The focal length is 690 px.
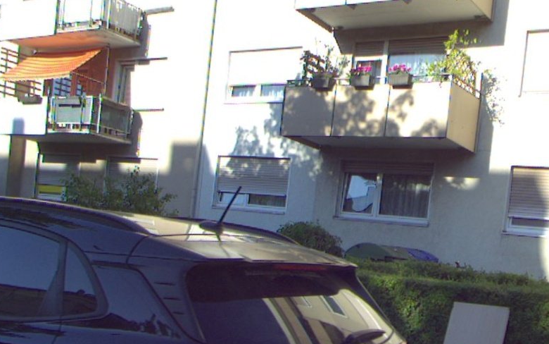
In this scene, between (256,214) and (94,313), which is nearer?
(94,313)

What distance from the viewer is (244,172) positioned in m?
18.7

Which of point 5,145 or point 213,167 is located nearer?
point 213,167

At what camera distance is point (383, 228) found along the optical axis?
15.7m

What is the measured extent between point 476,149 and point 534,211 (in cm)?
177

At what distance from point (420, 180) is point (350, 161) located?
181 centimetres

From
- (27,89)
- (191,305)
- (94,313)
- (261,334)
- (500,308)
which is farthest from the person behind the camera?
(27,89)

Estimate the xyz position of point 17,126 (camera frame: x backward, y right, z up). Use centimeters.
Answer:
(-2230, -753, 118)

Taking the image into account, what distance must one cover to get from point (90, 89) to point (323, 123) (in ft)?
33.1

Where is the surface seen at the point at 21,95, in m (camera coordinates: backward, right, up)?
(-24.72, -8.16, 2.28)

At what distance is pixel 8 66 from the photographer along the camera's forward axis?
24955 mm

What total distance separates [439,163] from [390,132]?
160 cm

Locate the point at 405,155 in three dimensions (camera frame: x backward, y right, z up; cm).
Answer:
(-1566, 298, 36)

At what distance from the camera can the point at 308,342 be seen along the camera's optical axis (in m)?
2.30

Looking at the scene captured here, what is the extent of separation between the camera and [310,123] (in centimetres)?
1551

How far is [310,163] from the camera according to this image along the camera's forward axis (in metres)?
17.3

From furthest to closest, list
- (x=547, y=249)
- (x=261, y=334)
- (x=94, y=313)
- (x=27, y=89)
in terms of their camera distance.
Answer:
(x=27, y=89)
(x=547, y=249)
(x=261, y=334)
(x=94, y=313)

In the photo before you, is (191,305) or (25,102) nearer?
(191,305)

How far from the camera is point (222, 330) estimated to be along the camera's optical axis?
2.35 m

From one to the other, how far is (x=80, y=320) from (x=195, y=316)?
43 centimetres

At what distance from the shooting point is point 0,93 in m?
25.1

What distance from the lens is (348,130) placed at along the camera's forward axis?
14.8 m

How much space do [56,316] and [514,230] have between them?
1284cm
